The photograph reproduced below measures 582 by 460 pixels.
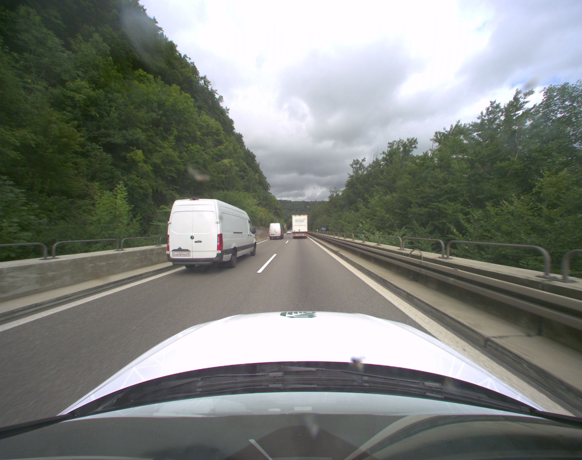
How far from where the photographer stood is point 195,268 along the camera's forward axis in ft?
20.4

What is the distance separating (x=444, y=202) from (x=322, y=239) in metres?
14.1

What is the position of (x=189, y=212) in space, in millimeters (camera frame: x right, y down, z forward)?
(-3074, -460, 6324)

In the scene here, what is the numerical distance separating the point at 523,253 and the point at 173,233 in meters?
12.0

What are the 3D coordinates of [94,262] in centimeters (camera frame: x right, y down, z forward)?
(-572, 94, 620)

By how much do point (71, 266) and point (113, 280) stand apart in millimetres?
983

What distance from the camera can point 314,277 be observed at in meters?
6.89

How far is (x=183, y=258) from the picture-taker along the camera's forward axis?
622cm

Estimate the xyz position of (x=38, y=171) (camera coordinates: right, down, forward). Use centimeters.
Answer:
(-1372, -302, 1166)

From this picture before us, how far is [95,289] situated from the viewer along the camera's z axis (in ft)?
18.1

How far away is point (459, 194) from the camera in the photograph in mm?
15880

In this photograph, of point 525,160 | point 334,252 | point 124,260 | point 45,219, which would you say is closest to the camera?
point 124,260

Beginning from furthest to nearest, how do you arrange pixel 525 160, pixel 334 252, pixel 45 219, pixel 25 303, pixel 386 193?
pixel 386 193 > pixel 525 160 > pixel 334 252 > pixel 45 219 > pixel 25 303

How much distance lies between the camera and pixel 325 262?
9.88m

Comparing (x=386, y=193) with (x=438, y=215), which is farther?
(x=386, y=193)

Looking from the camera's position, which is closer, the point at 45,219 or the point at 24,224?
the point at 24,224

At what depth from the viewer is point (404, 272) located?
6.31m

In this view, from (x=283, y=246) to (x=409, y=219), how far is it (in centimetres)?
1292

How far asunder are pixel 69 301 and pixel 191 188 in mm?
30861

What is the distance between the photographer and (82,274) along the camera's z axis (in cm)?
586

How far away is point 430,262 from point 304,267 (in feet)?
15.2

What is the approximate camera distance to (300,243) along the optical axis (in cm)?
2419

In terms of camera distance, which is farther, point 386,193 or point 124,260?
point 386,193
